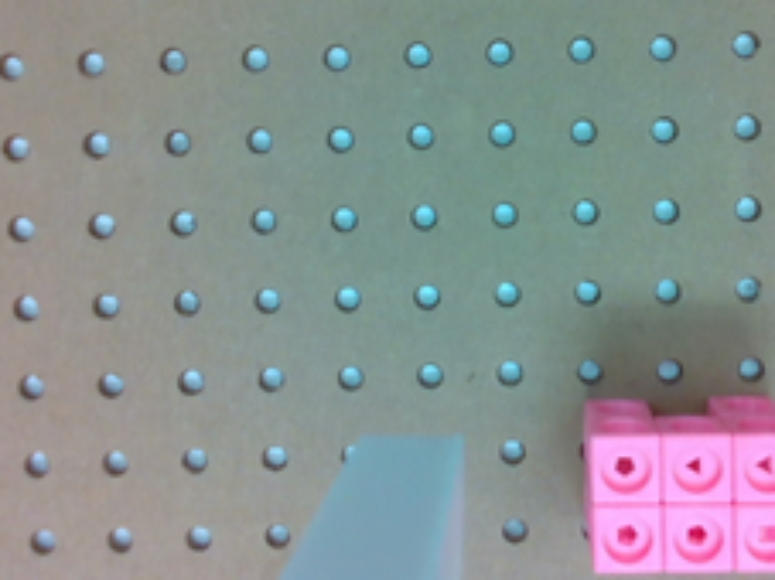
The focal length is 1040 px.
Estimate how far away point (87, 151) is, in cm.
32.9
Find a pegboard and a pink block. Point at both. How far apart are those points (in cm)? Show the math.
Pegboard: pixel (469, 114), depth: about 32.5 cm
Pink block: pixel (773, 537), depth: about 29.5 cm
Gap in the image plane: about 14.9 cm
Depth gap = 32.5 - 29.5 = 3.0 cm
Straight-line distance = sqrt(gap in the image plane^2 + depth gap^2) = sqrt(14.9^2 + 3.0^2) = 15.2 cm
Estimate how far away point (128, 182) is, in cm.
32.9
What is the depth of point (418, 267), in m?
0.329
